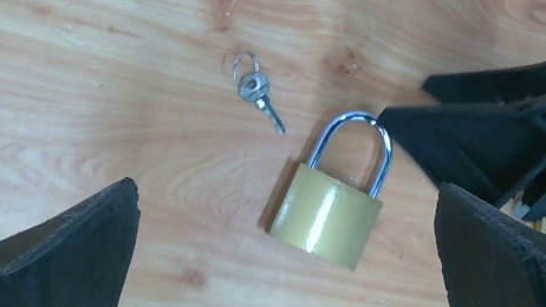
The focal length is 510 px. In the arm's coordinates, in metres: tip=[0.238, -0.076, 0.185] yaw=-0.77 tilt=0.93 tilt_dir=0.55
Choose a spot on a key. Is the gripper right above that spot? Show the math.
Key: pixel (260, 90)
Going straight down, the gripper lands at: (196, 162)
Gap right in the image ≈ 0.039 m
Gap up in the image ≈ 0.046 m
Image right, in the arm's axes = (cos(yaw), sin(yaw)) = (cos(-0.77), sin(-0.77)) = (0.718, -0.696)
Image up, in the arm's axes = (-sin(yaw), cos(yaw)) = (0.696, 0.718)
Move = gap right * image right + gap up * image up = 0.039 * (0.718, -0.696) + 0.046 * (0.696, 0.718) = (0.060, 0.006) m
New position = tip + move = (0.238, -0.076) + (0.060, 0.006) = (0.298, -0.070) m
Length of the move = sqrt(0.060^2 + 0.006^2) = 0.060 m
Lined up (within 0.02 m)? 0.060 >= 0.02, so no
